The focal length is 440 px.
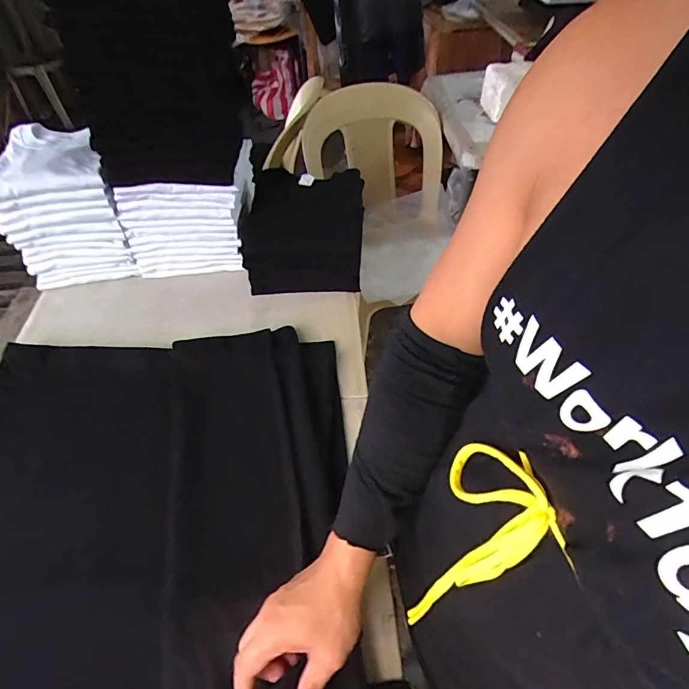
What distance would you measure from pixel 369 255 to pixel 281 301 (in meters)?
0.660

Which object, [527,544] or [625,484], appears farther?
[527,544]

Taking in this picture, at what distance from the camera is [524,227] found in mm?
250

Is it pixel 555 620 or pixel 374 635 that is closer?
pixel 555 620

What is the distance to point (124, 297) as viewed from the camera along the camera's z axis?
2.773 ft

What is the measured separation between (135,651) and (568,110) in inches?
23.63

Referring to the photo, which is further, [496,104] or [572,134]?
[496,104]

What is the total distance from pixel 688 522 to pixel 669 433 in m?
0.034

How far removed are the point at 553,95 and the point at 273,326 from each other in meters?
0.592

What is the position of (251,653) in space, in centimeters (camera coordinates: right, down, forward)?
(-7.9, 26.3, 37.1)

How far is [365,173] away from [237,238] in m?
0.813

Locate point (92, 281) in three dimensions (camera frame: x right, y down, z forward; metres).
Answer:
(-0.506, -0.126, 0.876)

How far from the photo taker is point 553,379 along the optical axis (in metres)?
0.219

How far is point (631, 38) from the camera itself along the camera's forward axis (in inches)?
7.76

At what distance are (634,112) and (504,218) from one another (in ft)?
0.280

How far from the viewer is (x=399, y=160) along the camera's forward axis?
2.736 m

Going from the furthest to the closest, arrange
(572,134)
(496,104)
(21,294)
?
(21,294) > (496,104) > (572,134)

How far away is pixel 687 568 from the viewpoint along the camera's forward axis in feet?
0.523

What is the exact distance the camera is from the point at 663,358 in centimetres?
17.1

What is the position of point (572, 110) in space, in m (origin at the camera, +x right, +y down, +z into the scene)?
(0.111, -0.114, 0.212)

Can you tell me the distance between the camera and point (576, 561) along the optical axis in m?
0.226

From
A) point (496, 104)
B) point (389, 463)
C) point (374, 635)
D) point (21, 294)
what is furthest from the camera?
point (21, 294)

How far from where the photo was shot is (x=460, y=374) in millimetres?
375
